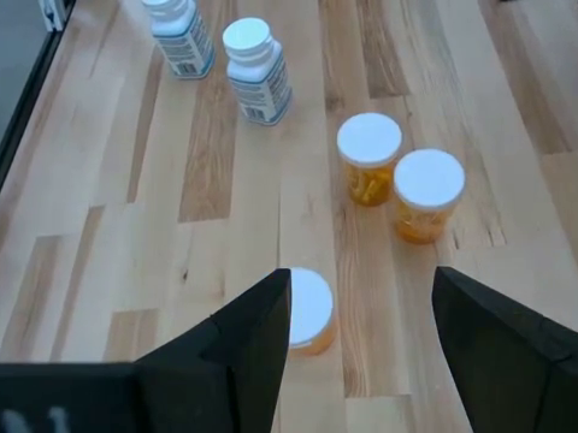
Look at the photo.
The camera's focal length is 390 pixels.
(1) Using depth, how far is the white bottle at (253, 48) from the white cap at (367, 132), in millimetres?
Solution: 120 mm.
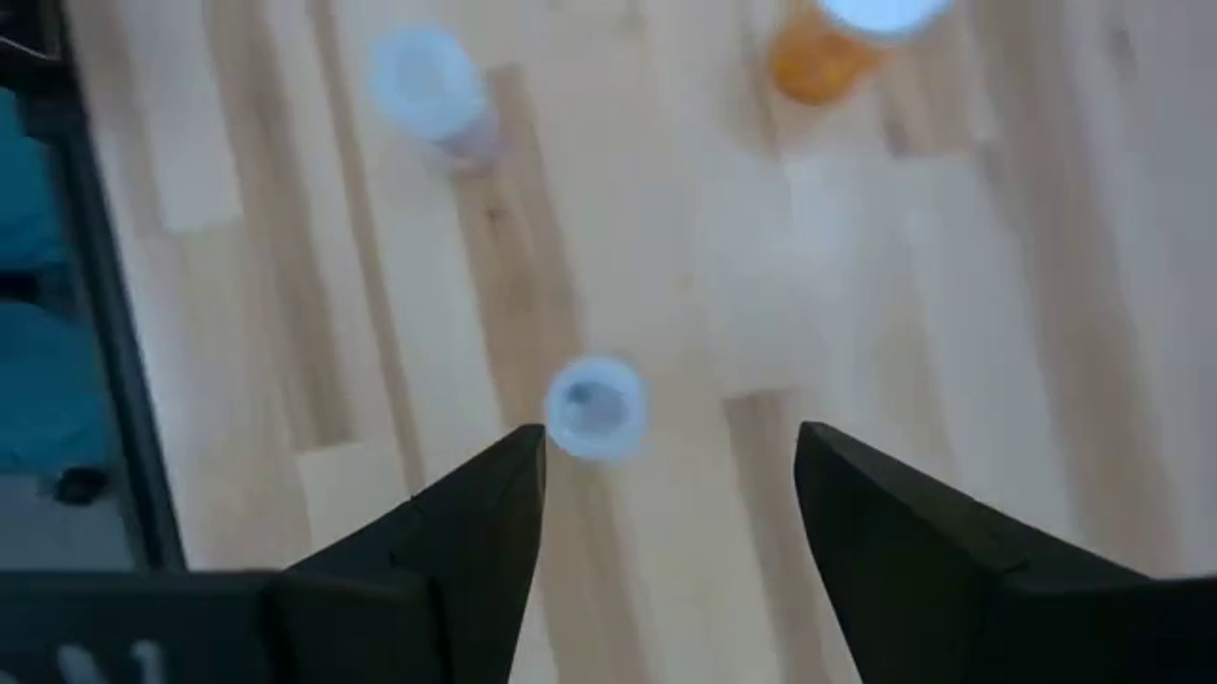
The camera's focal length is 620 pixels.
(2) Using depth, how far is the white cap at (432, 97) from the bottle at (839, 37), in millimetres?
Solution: 133 mm.
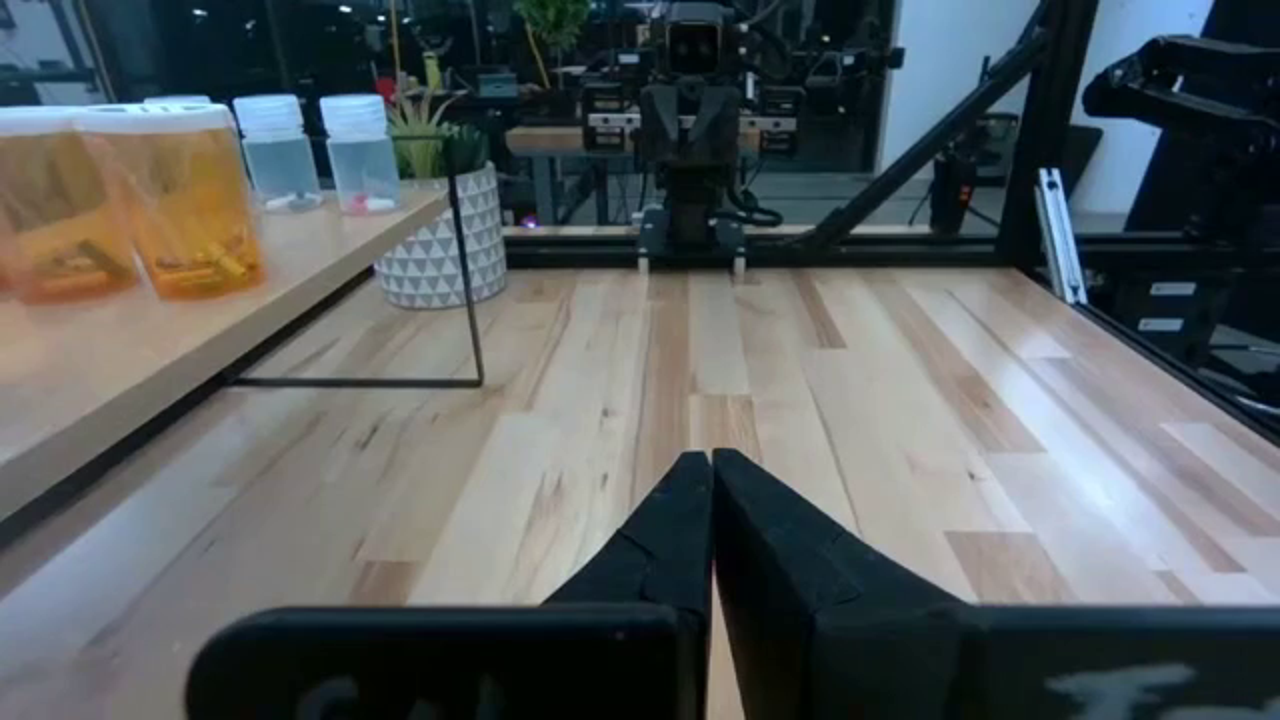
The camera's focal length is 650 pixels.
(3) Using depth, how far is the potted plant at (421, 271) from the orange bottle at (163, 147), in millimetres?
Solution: 405 mm.
